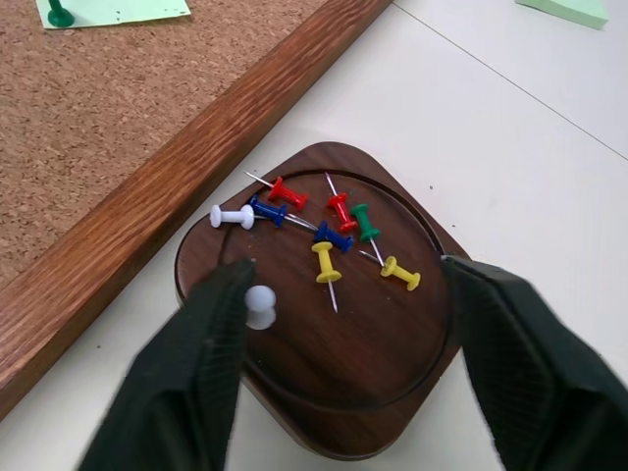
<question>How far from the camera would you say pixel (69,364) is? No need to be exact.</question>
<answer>About 11cm from the camera.</answer>
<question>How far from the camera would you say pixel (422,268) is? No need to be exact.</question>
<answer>About 14cm from the camera.</answer>
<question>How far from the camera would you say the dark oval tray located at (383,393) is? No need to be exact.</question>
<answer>About 12cm from the camera.</answer>
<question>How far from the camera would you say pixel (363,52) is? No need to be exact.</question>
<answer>About 20cm from the camera.</answer>
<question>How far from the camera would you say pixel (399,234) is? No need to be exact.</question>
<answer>About 15cm from the camera.</answer>
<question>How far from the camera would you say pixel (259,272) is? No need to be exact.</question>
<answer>About 12cm from the camera.</answer>
